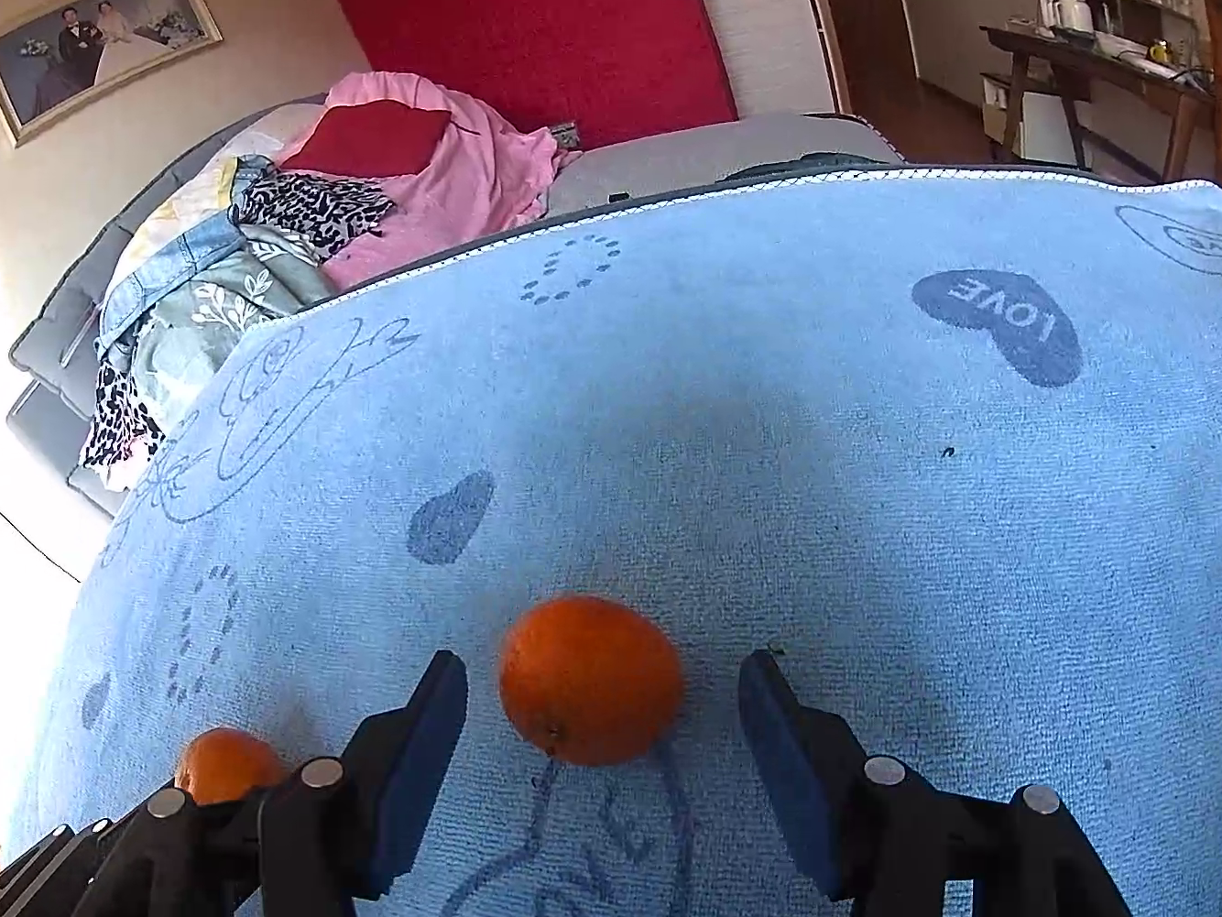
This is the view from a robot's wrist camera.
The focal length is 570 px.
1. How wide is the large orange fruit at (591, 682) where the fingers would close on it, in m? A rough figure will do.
Approx. 0.04 m
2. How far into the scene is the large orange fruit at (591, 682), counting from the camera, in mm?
Approx. 104 mm
